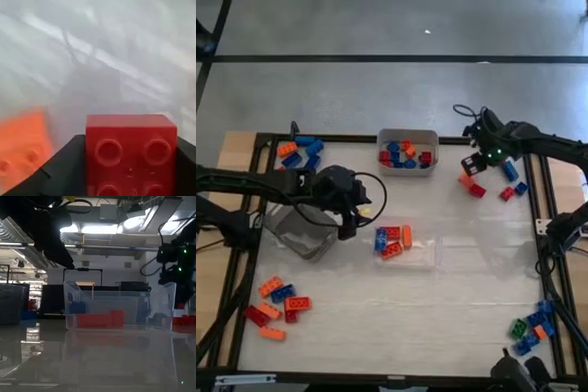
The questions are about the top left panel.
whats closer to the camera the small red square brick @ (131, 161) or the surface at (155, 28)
The small red square brick @ (131, 161).

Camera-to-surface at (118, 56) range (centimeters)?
15.8 cm.

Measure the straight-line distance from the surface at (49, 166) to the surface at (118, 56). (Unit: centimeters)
9.6 cm.

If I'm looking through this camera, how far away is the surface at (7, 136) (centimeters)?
14.0 cm.

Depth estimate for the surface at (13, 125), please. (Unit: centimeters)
14.3 cm.

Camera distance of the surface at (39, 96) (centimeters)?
15.8 cm.

